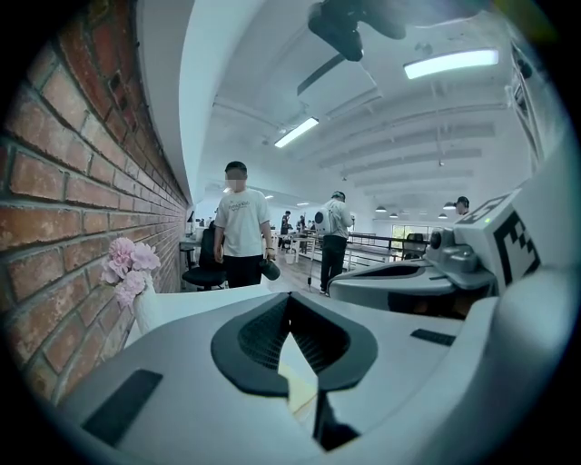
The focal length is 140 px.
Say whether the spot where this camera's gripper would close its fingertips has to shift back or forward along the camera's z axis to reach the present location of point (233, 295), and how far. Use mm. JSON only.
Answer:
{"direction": "forward", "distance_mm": 488}

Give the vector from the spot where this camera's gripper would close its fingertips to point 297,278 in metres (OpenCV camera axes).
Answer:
(0.146, 0.983, 2.673)

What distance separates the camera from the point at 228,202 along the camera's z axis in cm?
112.0

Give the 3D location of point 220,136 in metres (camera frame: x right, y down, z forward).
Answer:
(-1.555, -2.069, 2.509)

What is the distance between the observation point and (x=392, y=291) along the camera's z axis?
0.079 m

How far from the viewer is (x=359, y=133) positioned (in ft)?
8.561

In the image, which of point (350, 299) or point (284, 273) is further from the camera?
point (284, 273)

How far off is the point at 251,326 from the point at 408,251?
358.2 centimetres

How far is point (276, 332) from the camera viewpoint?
3.32 inches

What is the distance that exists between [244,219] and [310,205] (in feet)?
12.989

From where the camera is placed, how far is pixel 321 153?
3612 mm

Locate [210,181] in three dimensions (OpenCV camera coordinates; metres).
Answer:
(-1.806, -1.093, 2.747)

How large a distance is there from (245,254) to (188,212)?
2199 mm

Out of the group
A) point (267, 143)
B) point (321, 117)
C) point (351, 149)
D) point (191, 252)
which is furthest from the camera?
point (351, 149)

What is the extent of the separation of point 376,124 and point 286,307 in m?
3.671

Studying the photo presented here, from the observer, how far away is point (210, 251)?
1.655 metres

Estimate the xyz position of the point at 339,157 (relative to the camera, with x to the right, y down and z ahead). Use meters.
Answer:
(1.486, -2.179, 3.734)

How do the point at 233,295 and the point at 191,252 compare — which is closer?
the point at 233,295

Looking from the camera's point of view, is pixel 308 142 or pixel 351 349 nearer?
pixel 351 349

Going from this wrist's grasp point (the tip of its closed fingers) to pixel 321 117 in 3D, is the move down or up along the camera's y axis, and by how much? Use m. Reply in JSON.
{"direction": "up", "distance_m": 1.792}

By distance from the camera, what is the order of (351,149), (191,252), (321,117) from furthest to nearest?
(351,149) > (321,117) > (191,252)

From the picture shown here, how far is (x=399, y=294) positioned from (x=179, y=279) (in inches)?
85.56

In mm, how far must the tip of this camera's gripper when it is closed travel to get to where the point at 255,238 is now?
1115

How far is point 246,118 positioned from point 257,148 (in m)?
1.303

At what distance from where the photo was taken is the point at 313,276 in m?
2.905

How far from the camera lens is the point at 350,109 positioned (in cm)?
144.7

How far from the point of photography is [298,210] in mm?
4772
